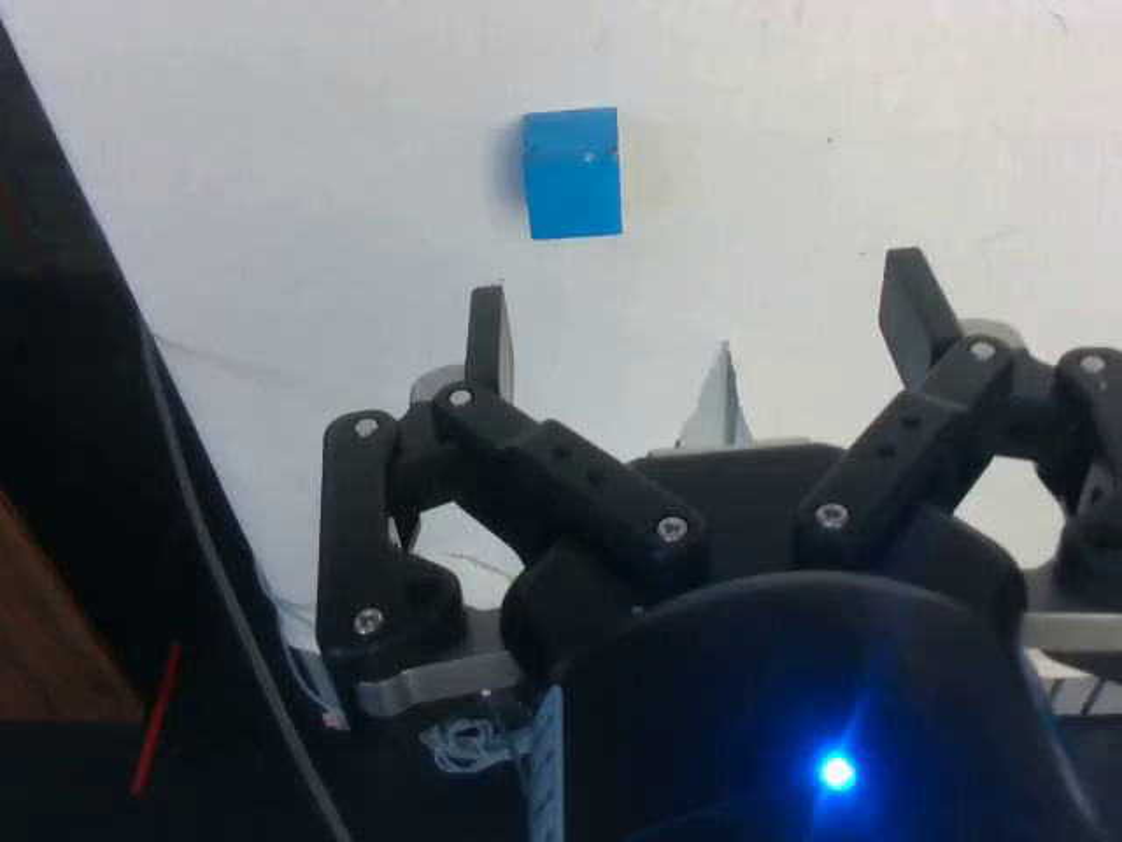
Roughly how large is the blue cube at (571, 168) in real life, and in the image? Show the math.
Actual size: about 6.5 cm
Opposite edges: (568, 112), (576, 236)
Size in pixels = sqrt((576 - 568)^2 + (236 - 112)^2) = 124 px
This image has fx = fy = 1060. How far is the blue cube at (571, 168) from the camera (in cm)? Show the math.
Depth = focal length * actual size / size in pixels = 1060 * 6.5 / 124 = 55.6 cm
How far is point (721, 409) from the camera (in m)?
0.740
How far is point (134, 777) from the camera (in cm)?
124.7
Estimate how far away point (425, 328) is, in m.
0.695
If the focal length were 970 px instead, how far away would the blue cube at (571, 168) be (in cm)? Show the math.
Depth = focal length * actual size / size in pixels = 970 * 6.5 / 124 = 50.8 cm
